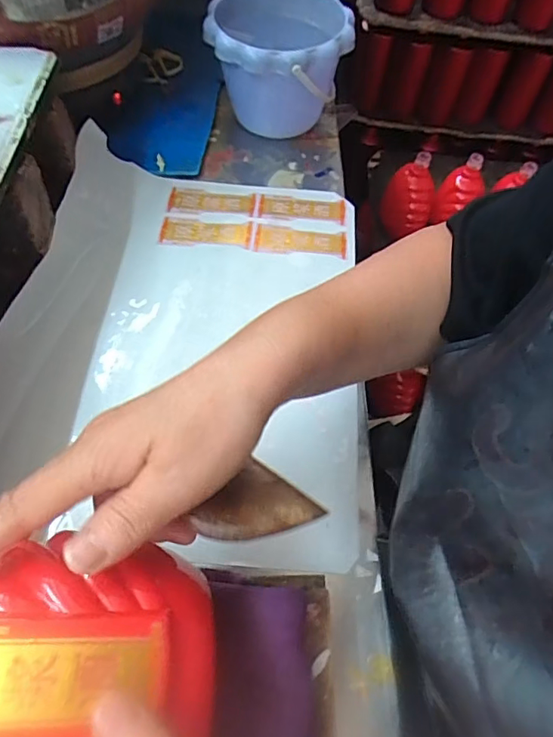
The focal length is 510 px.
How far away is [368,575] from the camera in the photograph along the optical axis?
1.158 feet

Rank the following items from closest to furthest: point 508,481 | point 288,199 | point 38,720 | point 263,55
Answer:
point 38,720 → point 508,481 → point 263,55 → point 288,199

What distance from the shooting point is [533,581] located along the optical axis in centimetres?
20.2

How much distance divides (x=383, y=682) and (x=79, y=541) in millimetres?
216

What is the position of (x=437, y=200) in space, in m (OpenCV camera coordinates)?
(0.302, -0.315, 0.948)

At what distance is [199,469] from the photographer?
0.22 metres

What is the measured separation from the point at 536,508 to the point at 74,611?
195 millimetres

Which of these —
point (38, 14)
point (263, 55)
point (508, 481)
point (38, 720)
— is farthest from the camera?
point (263, 55)

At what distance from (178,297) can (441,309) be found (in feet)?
0.80

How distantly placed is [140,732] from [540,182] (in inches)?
12.66

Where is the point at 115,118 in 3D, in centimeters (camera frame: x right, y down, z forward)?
(-17.7, -27.4, 56.0)

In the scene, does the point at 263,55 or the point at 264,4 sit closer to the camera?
the point at 263,55

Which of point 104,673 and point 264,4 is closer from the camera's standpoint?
point 104,673

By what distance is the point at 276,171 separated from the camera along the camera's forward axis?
56.5 centimetres

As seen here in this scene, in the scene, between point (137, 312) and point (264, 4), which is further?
point (264, 4)

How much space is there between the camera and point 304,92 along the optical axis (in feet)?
1.70

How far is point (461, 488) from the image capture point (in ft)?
0.77

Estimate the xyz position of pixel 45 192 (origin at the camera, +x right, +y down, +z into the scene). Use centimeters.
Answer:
(-18.7, -14.3, 41.4)

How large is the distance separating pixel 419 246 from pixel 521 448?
0.545 ft

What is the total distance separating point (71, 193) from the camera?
474 mm

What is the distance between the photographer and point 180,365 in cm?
43.6

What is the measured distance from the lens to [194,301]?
467mm

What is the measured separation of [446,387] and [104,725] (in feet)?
0.70
